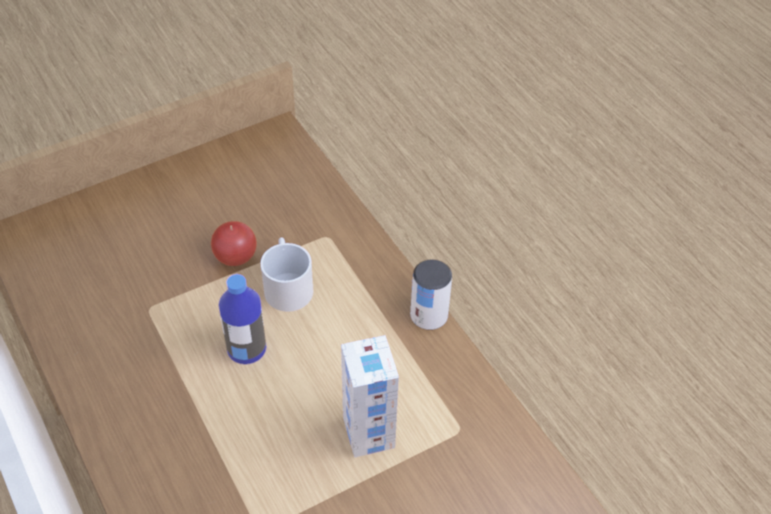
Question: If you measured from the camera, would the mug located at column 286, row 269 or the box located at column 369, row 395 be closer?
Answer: the box

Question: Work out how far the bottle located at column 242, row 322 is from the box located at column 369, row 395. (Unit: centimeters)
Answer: 27 centimeters

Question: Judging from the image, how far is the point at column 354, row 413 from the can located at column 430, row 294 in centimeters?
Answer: 28 centimeters

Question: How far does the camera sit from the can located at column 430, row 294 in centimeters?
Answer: 165 centimeters

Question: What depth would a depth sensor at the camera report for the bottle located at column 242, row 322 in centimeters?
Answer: 159 centimeters

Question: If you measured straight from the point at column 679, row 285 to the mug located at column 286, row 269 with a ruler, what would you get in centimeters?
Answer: 132 centimeters

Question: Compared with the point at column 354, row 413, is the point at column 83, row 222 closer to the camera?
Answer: no

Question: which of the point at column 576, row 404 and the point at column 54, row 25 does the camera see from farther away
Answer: the point at column 54, row 25

